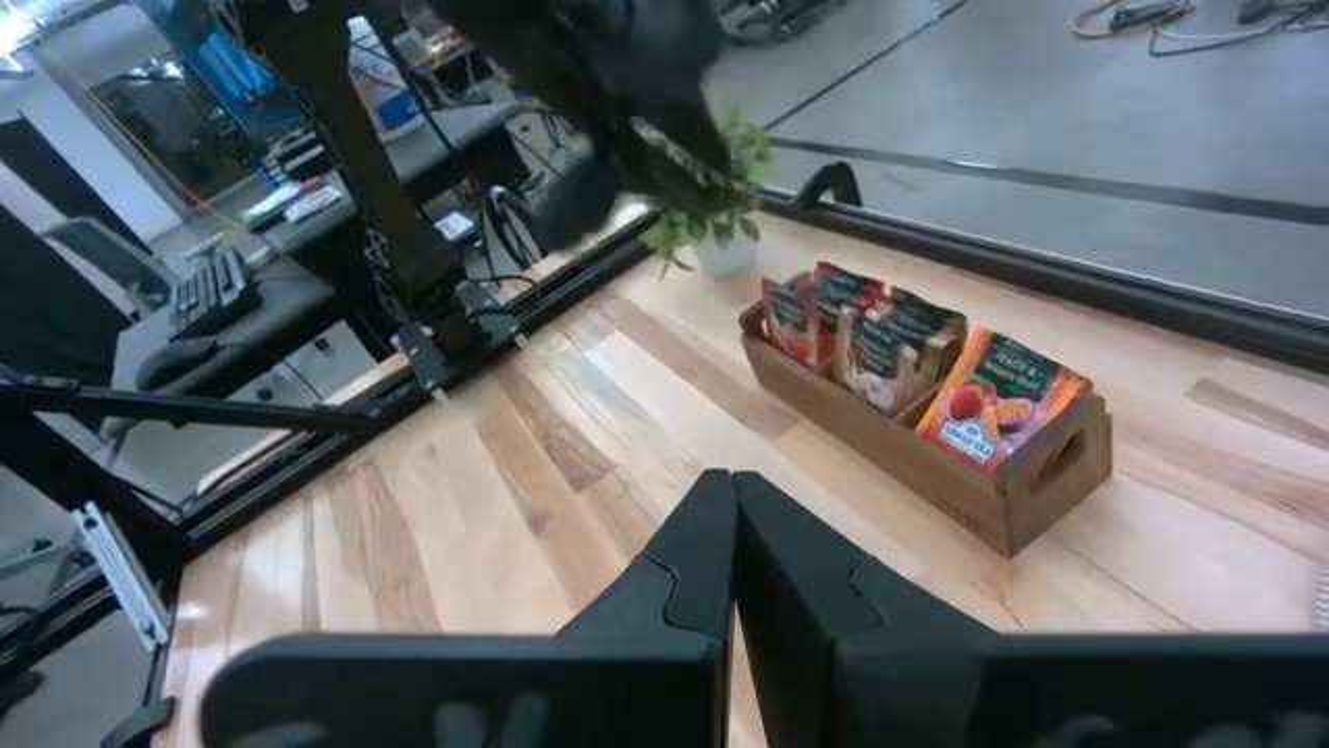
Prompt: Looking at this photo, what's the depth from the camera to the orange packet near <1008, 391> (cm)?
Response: 35.6 cm.

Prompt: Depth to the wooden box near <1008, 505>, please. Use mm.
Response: 335 mm.

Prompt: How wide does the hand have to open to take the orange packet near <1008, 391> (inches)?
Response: 2.3 in.

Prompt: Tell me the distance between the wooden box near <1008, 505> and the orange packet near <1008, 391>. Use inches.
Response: 2.4 in.

